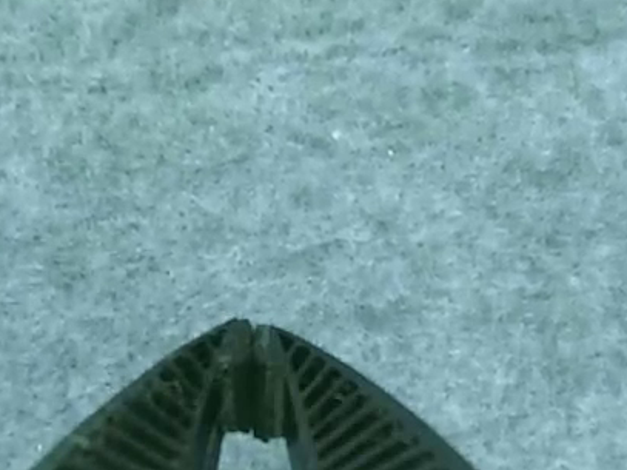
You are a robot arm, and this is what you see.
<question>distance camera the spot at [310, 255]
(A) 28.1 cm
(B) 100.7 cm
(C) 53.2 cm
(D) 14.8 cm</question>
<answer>D</answer>
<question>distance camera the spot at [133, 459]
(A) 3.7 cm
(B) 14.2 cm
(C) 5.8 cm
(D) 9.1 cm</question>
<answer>D</answer>
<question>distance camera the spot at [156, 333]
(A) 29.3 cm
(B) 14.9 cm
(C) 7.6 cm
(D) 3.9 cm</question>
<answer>B</answer>
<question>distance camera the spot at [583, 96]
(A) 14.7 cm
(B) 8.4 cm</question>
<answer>A</answer>
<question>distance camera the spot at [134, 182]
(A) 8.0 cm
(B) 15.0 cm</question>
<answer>B</answer>
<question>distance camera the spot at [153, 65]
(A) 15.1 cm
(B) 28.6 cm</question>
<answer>A</answer>
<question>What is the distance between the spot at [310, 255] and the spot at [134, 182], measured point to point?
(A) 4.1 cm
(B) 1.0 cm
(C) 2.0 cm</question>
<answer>A</answer>
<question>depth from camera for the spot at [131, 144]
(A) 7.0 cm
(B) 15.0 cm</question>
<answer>B</answer>
